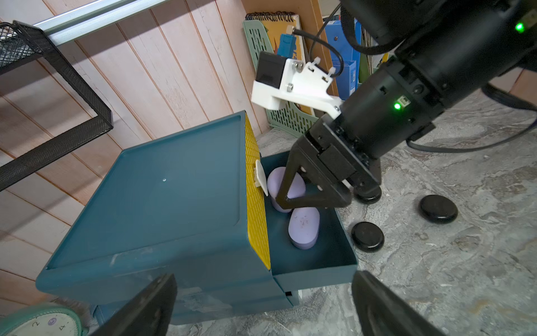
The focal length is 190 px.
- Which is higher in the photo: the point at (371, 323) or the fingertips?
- the fingertips
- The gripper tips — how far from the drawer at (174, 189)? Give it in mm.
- 142 millimetres
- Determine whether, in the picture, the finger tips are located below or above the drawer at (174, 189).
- below
